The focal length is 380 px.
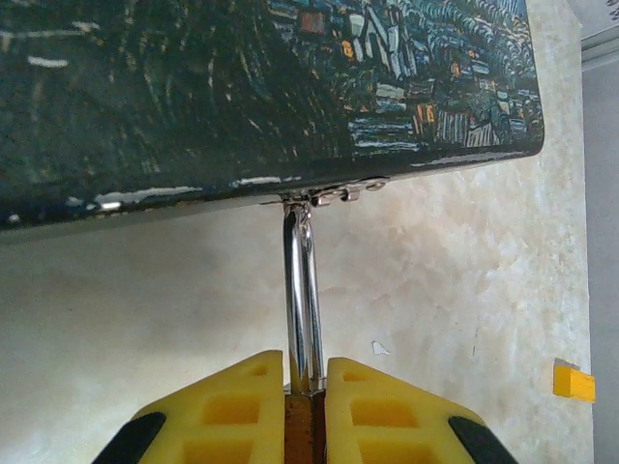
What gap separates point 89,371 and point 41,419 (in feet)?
0.055

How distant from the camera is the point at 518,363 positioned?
33.6 cm

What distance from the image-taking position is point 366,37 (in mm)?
83

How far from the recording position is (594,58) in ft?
2.015

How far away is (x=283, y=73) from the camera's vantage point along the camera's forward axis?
68 mm

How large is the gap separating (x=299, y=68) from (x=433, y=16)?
5.7 cm

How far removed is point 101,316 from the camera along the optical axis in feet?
0.402

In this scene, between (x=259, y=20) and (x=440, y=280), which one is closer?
(x=259, y=20)

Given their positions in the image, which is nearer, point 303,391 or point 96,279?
point 303,391

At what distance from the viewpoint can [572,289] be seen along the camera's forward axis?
0.453 meters

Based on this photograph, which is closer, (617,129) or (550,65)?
(550,65)

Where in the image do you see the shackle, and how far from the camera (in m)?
(304, 291), 0.089 m

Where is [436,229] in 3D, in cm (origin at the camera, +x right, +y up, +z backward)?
(9.2, 0.4, -26.1)

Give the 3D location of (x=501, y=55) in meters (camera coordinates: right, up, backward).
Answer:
(0.069, 0.062, -0.131)

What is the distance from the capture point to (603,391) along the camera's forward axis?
0.523 metres

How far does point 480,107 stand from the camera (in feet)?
0.385

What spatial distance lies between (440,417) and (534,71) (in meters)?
0.148

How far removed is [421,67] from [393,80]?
14mm
